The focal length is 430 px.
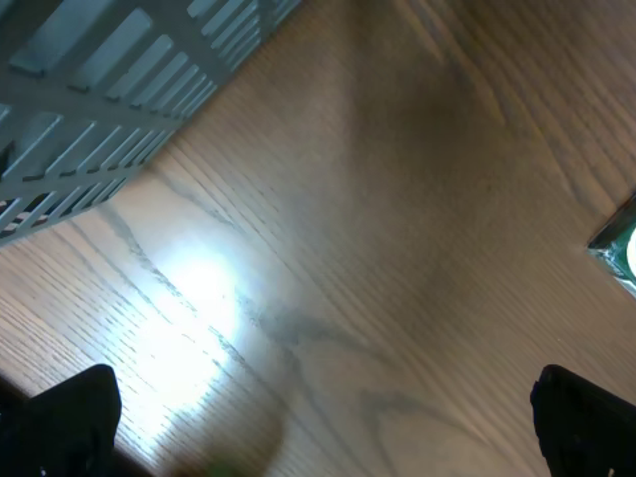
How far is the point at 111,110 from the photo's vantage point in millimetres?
158

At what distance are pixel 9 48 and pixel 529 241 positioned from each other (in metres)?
0.319

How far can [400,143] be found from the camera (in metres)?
0.302

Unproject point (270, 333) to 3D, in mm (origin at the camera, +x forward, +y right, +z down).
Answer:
(320, -35, 70)

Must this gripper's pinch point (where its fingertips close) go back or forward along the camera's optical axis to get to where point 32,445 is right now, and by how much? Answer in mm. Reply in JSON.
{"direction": "back", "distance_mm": 26}

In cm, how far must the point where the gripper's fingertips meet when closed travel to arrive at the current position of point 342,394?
25.0

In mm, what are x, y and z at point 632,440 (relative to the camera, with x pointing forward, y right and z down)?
(65, 48, 31)

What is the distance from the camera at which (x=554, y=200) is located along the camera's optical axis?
0.311 m

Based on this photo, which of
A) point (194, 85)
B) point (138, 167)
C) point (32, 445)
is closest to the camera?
point (32, 445)

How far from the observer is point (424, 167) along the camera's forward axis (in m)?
0.305

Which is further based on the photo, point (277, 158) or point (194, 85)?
point (277, 158)

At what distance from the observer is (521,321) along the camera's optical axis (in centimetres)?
32.5

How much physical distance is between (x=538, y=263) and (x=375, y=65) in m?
0.187

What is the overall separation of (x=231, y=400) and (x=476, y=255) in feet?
0.703

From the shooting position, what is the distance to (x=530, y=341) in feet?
1.075

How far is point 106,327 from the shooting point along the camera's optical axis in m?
0.315

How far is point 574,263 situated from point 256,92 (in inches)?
10.39

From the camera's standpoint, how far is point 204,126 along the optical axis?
0.970 feet

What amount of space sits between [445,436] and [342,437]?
0.082 meters

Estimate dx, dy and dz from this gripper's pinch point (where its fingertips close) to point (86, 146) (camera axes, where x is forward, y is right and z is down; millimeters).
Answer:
(74, -91, -70)

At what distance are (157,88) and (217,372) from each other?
22.0 cm

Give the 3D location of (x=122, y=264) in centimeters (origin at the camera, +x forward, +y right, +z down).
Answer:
(30.9, -14.0, 1.9)

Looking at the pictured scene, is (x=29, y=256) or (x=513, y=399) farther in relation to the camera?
(x=513, y=399)

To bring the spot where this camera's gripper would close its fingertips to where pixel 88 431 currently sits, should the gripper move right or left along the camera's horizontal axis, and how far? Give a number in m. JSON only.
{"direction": "left", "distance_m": 0.045}

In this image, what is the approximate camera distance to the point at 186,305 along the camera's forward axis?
31.4 cm

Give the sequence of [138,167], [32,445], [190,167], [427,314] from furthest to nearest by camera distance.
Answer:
[427,314]
[190,167]
[138,167]
[32,445]
